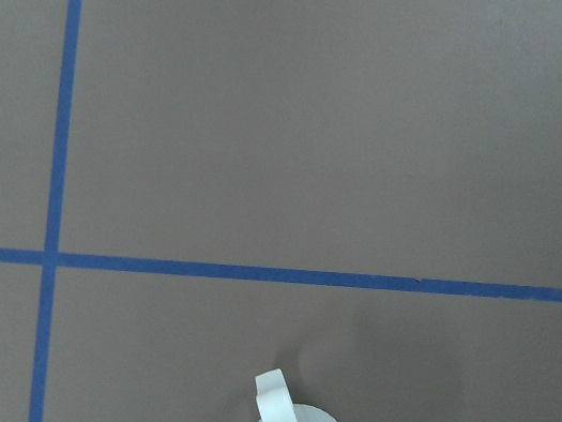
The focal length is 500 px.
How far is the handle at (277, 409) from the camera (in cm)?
29.4
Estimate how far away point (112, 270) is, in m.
0.373
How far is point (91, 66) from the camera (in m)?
0.389
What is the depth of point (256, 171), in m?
0.382
